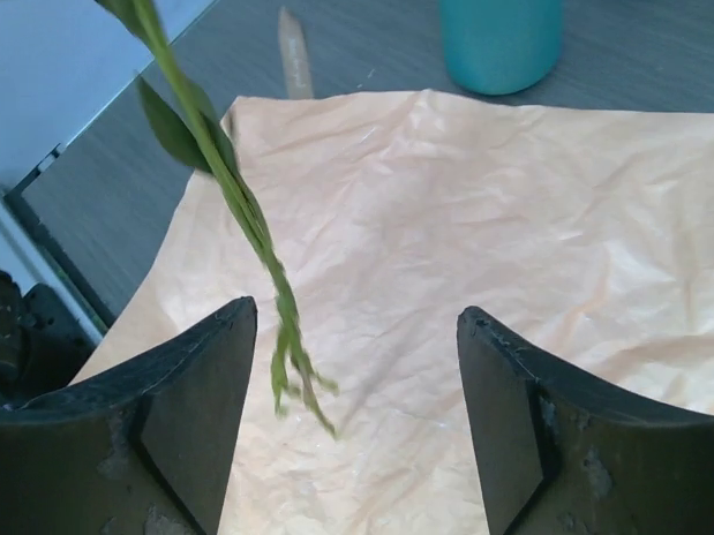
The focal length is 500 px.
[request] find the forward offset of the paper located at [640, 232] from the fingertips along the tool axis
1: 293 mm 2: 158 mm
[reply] 2: 158 mm
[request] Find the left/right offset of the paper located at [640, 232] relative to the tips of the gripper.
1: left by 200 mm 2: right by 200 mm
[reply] 2: right by 200 mm
